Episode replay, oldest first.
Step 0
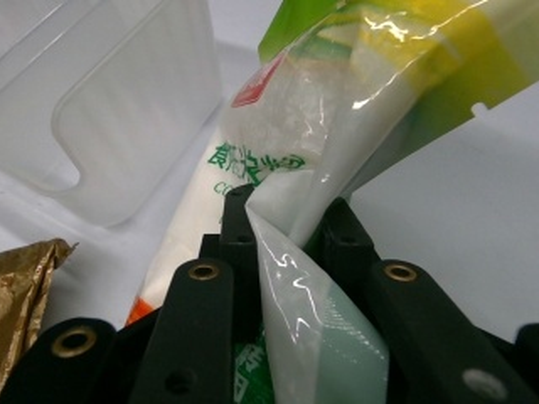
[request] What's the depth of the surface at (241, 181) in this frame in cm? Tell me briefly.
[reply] The depth of the surface at (241, 181) is 13.9 cm.
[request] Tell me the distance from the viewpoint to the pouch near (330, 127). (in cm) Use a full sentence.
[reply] Relative to the camera, the pouch near (330, 127) sits at a depth of 9.9 cm.
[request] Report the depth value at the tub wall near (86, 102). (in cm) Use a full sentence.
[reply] The z-distance from the camera to the tub wall near (86, 102) is 14.6 cm.
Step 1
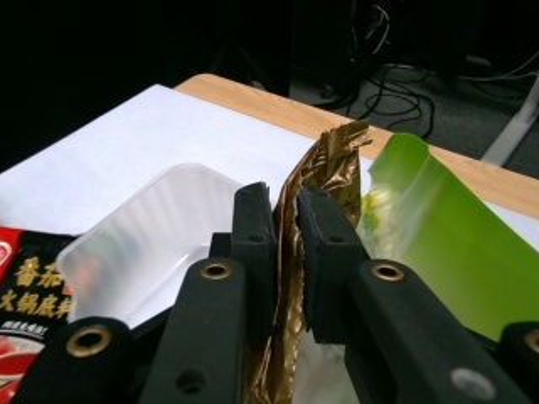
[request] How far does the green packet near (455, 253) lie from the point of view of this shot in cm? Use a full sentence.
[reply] Looking through the camera, the green packet near (455, 253) is about 11.2 cm away.
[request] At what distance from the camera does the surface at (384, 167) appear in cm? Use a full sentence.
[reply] The z-distance from the camera to the surface at (384, 167) is 20.5 cm.
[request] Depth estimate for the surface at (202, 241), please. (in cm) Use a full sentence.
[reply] Seen from the camera, the surface at (202, 241) lies at a depth of 34.1 cm.
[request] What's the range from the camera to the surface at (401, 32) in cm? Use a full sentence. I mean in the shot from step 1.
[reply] The surface at (401, 32) appears at a camera distance of 181.7 cm.
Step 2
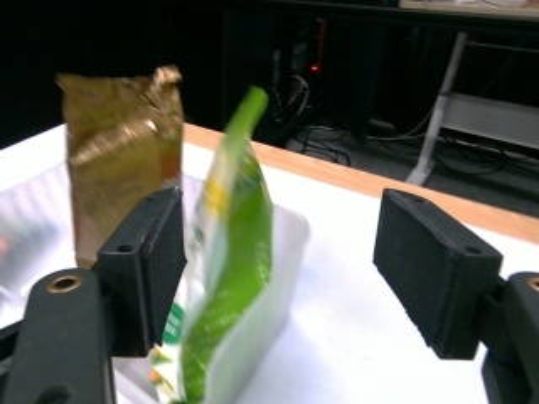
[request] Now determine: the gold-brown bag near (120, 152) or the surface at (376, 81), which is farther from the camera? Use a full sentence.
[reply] In this photo, of the gold-brown bag near (120, 152) and the surface at (376, 81), the more distant one is the surface at (376, 81).
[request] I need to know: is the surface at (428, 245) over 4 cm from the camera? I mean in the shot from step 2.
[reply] Yes
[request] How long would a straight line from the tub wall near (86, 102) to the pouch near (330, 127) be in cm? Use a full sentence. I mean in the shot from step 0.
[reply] The 3D distance between the tub wall near (86, 102) and the pouch near (330, 127) comes to 10.5 cm.
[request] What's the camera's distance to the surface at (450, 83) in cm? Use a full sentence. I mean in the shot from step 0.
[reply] From where the picture was taken, the surface at (450, 83) is about 9.1 cm away.
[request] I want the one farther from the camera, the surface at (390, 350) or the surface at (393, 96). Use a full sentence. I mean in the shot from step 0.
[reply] Out of the surface at (390, 350) and the surface at (393, 96), the one further from the camera is the surface at (393, 96).
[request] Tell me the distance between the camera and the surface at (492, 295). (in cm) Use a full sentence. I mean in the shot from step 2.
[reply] Looking through the camera, the surface at (492, 295) is about 7.3 cm away.
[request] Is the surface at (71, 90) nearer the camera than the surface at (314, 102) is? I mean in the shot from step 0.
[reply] No
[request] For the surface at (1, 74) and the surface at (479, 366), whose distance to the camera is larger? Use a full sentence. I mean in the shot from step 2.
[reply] Of the pair the surface at (1, 74) and the surface at (479, 366), the one farther out is the surface at (1, 74).
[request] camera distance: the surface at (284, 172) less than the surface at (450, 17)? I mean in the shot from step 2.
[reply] Yes
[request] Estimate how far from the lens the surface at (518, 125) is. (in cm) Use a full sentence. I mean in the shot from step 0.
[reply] The photo places the surface at (518, 125) at a depth of 21.2 cm.
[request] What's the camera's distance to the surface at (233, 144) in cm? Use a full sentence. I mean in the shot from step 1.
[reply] The photo places the surface at (233, 144) at a depth of 45.5 cm.
